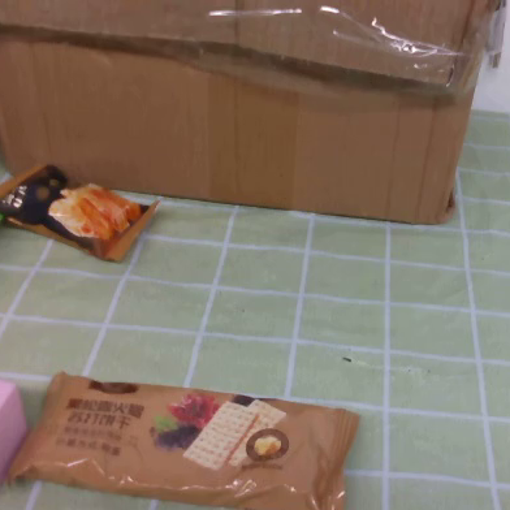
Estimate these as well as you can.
Length of the biscuit packet at x=169, y=442? I need it in centimetres. Roughly is fine. Don't use digits.
thirteen centimetres
